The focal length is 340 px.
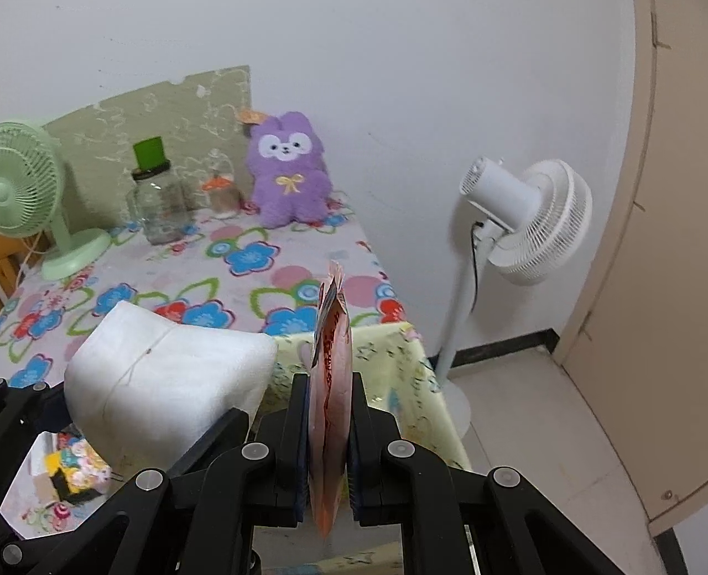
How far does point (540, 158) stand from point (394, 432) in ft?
2.965

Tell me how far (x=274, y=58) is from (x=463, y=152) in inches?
17.85

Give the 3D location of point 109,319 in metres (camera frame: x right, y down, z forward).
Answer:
(-0.112, 0.014, 0.127)

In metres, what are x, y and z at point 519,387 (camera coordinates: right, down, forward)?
(0.632, 0.370, 1.141)

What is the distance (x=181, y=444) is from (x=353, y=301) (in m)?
0.309

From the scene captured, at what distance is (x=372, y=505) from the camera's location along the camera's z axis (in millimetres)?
65

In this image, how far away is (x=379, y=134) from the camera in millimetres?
651

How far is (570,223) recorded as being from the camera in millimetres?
519

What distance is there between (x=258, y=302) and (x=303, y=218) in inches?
8.32

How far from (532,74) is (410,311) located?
2.376 feet

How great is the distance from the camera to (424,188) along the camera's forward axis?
2.446 ft

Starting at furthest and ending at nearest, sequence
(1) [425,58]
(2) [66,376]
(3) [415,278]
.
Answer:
(3) [415,278], (1) [425,58], (2) [66,376]

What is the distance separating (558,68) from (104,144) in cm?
105.4

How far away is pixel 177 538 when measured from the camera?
0.056 meters

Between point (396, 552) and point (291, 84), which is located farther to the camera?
point (291, 84)

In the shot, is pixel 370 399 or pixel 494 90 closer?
pixel 370 399

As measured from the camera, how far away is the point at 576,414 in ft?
3.339

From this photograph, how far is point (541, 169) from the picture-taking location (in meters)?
0.619

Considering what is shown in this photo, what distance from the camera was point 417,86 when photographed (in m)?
0.604

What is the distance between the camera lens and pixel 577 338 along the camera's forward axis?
108.6cm

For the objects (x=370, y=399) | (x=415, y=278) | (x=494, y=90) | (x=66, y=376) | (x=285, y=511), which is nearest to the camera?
(x=285, y=511)

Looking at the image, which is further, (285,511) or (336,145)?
(336,145)

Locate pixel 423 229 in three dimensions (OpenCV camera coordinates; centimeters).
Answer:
(17.0, -14.0, 81.1)
